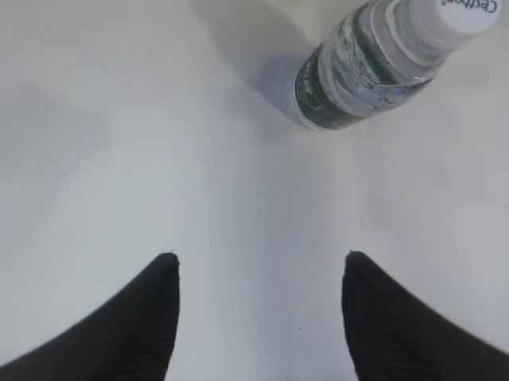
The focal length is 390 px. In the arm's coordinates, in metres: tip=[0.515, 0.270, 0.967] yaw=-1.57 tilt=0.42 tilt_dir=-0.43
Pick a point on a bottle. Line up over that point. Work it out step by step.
Bottle: pixel (391, 47)
Going straight down, the gripper lands at: (215, 221)
Gap right in the picture ~ 0.069 m
Gap up in the picture ~ 0.092 m
Picture right, in the arm's axes = (cos(yaw), sin(yaw)) = (cos(-1.57), sin(-1.57)) = (0.001, -1.000)
Picture up, in the arm's axes = (-sin(yaw), cos(yaw)) = (1.000, 0.001)
Move = gap right * picture right + gap up * picture up = 0.069 * (0.001, -1.000) + 0.092 * (1.000, 0.001) = (0.092, -0.069) m
Goal = tip + move = (0.515, 0.270) + (0.092, -0.069) = (0.607, 0.201) m
Distance to move = sqrt(0.092**2 + (-0.069)**2) = 0.115 m
Lined up already (within 0.02 m)? 0.115 >= 0.02, so no
